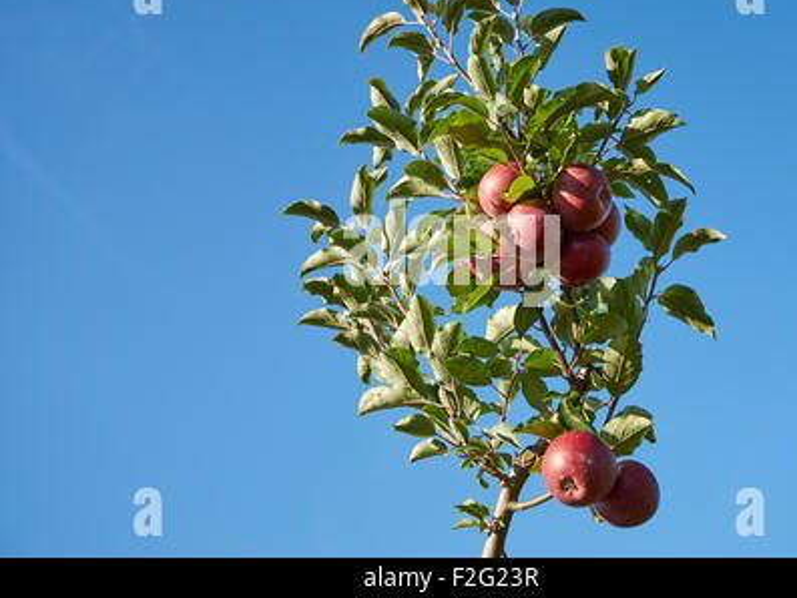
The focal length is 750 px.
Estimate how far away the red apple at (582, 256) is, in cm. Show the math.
Opposite edges: (583, 233), (583, 285)
Real span ≈ 15.1 cm
Span in the image = 285 − 233 = 52 px
Depth = focal length × real span / span in the image = 750 × 15.1 / 52 = 217.8 cm
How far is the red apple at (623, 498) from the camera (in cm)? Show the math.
Opposite edges: (647, 466), (612, 526)
Real span ≈ 20.1 cm
Span in the image = √((647 − 612)² + (526 − 466)²) = 69 px
Depth = focal length × real span / span in the image = 750 × 20.1 / 69 = 218.5 cm
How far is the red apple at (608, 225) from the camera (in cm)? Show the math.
Opposite edges: (616, 205), (598, 234)
Real span ≈ 10.8 cm
Span in the image = √((616 − 598)² + (234 − 205)²) = 34 px
Depth = focal length × real span / span in the image = 750 × 10.8 / 34 = 238.2 cm
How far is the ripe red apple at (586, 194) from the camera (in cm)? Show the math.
Opposite edges: (581, 164), (581, 232)
Real span ≈ 19.7 cm
Span in the image = 232 − 164 = 68 px
Depth = focal length × real span / span in the image = 750 × 19.7 / 68 = 217.3 cm
